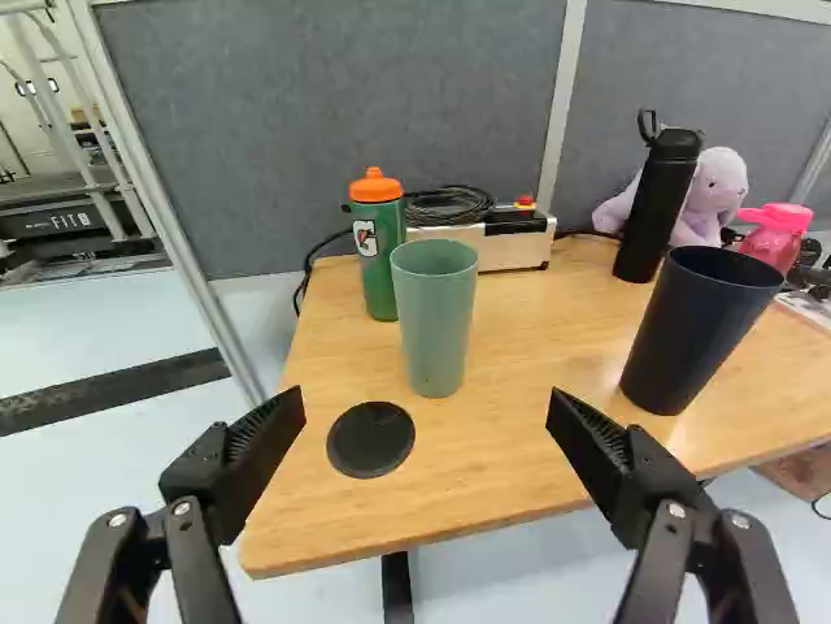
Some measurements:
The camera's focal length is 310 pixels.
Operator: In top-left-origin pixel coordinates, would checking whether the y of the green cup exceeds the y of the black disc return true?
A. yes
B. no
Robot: B.
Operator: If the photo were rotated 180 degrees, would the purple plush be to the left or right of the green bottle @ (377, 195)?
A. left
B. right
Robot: A.
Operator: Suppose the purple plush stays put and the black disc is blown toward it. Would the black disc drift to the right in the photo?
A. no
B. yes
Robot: B.
